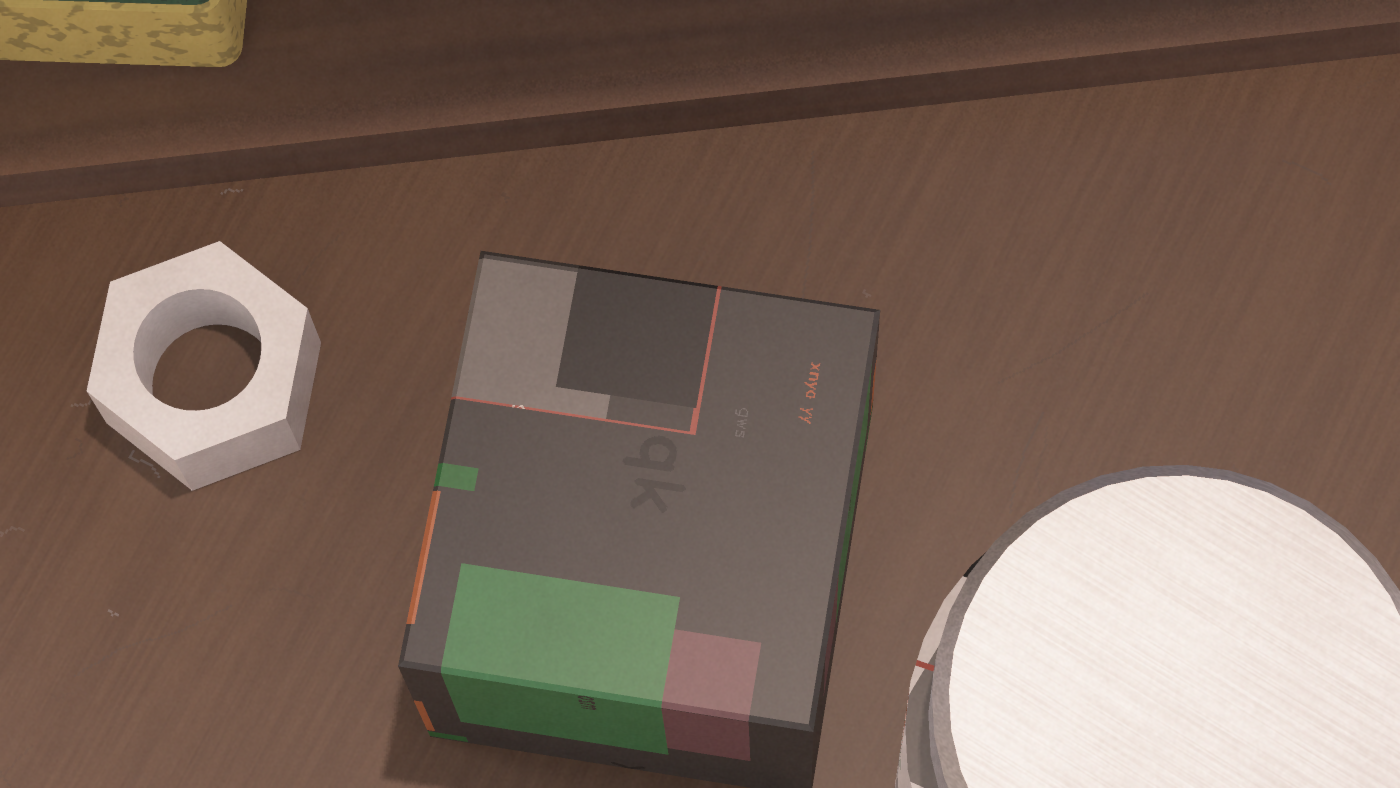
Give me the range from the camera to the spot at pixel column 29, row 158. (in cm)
about 55.2 centimeters
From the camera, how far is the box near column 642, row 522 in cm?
about 49.4 centimeters
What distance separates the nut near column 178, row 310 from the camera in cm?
about 54.7 centimeters
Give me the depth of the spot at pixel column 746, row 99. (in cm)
about 55.5 centimeters
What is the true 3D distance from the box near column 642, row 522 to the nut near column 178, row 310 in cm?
about 9.8 centimeters
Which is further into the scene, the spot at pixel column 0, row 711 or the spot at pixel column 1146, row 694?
the spot at pixel column 0, row 711
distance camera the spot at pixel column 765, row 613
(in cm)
about 48.9 centimeters
